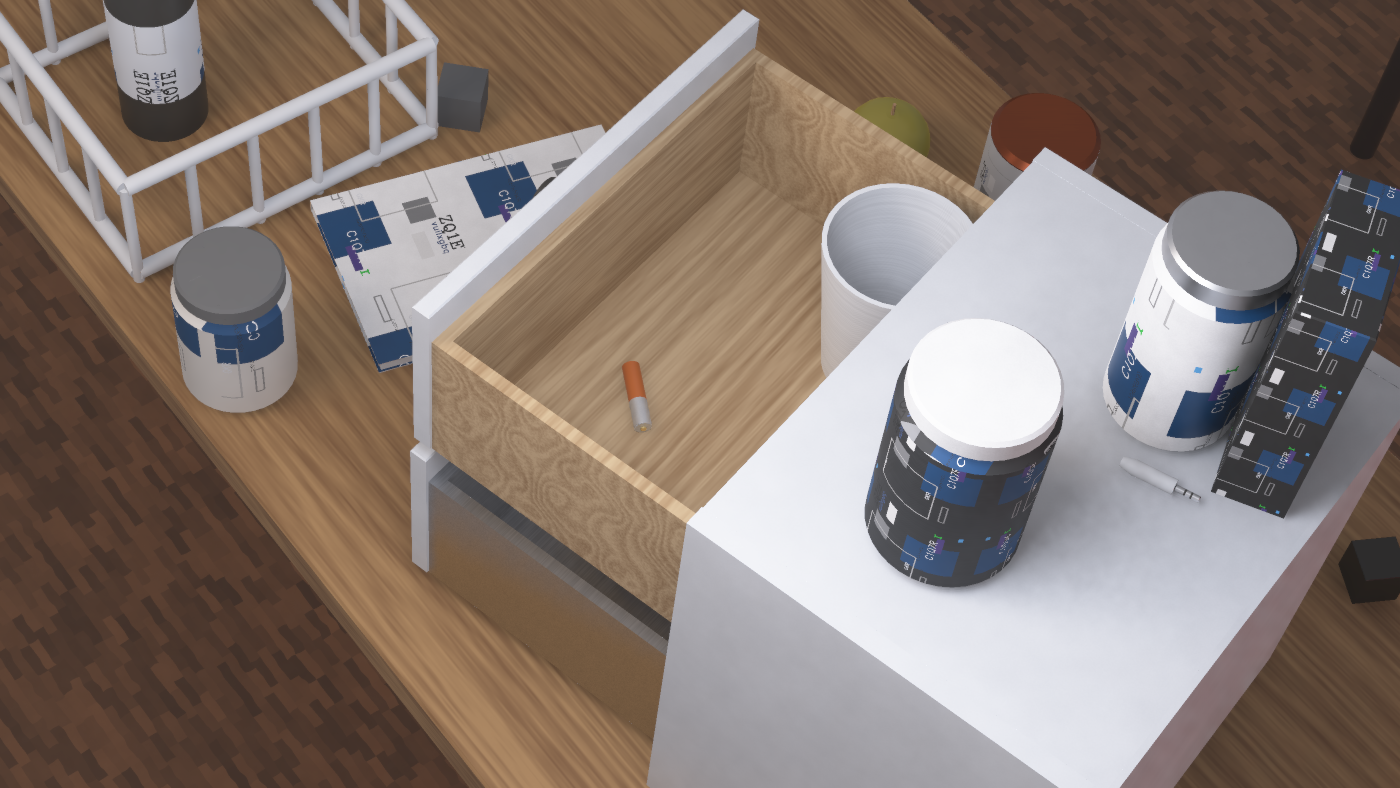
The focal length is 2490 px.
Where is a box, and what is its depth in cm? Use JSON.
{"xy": [1315, 346], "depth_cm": 116.1}
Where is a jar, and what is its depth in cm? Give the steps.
Pixel: (1201, 320)
Edges: (1136, 291), (1265, 350)
Size in pixels = √((1265 − 1136)² + (350 − 291)²) = 142 px
Physical size ≈ 6.9 cm
Depth = focal length × physical size ÷ size in pixels = 2490 × 6.9 ÷ 142 = 121.0 cm
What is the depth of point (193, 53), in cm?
167.8
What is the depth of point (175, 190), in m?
1.704
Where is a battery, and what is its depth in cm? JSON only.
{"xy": [636, 396], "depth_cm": 143.5}
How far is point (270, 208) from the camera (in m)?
1.687
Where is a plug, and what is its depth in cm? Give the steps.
Pixel: (1155, 477)
Edges: (1121, 460), (1199, 499)
Size in pixels = √((1199 − 1121)² + (499 − 460)²) = 87 px
Physical size ≈ 4.4 cm
Depth = focal length × physical size ÷ size in pixels = 2490 × 4.4 ÷ 87 = 125.9 cm
